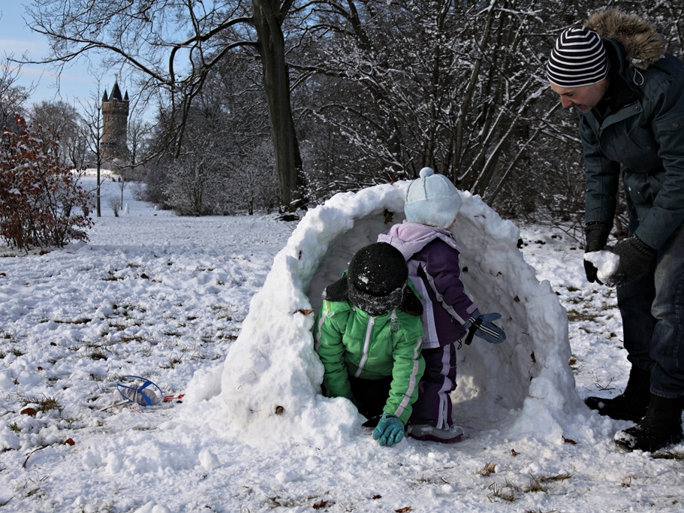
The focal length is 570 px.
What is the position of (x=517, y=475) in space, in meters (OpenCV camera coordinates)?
(0.72, 0.90, 2.35)

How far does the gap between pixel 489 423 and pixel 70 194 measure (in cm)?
875

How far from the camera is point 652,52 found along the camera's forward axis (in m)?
2.41

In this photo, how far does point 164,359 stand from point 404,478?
2579 millimetres

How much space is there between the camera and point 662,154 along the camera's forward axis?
7.88ft

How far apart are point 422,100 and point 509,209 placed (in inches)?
118

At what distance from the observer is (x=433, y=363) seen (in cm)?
291

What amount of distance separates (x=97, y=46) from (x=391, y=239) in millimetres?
10809

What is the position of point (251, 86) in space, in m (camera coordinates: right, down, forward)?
(-2.69, -5.03, 17.07)

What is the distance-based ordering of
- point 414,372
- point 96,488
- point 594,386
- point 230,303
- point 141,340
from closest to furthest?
point 96,488 < point 414,372 < point 594,386 < point 141,340 < point 230,303

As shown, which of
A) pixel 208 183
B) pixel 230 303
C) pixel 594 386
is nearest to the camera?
pixel 594 386

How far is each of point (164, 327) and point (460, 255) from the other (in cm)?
291

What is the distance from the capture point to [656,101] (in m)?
2.34

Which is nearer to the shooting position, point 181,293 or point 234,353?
point 234,353

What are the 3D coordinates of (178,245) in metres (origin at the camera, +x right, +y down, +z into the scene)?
(-2.83, -0.19, 9.98)

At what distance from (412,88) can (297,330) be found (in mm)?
5721

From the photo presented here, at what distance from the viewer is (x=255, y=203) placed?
23.5 meters

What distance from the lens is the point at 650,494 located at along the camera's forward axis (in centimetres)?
212

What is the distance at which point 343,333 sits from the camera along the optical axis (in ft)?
9.19

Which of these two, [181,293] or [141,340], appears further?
[181,293]

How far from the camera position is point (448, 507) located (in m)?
2.06

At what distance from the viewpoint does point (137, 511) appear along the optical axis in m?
2.07

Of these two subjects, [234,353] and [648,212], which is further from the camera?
[234,353]
